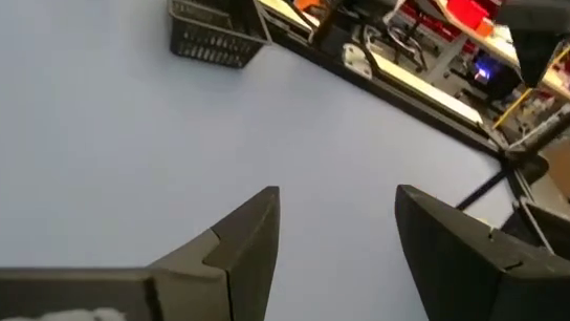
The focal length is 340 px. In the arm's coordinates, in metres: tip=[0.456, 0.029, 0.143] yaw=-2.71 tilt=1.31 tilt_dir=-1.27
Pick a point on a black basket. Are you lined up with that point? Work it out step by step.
Black basket: at (220, 35)
Spot straight below the gripper: below the picture
Offset right in the picture ≈ -0.070 m
Offset up in the picture ≈ 0.283 m
Picture right, in the arm's axes = (cos(yaw), sin(yaw)) = (cos(-2.71), sin(-2.71)) = (-0.908, -0.418)
Picture up, in the arm's axes = (-sin(yaw), cos(yaw)) = (0.418, -0.908)
Move = offset right × picture right + offset up × picture up = -0.070 × (-0.908, -0.418) + 0.283 × (0.418, -0.908) = (0.182, -0.228) m
Goal = tip + move = (0.456, 0.029) + (0.182, -0.228) = (0.638, -0.199) m
Distance to move = √(0.182² + (-0.228)²) = 0.292 m
Lined up (within 0.02 m)? 0.292 ≥ 0.02, so no
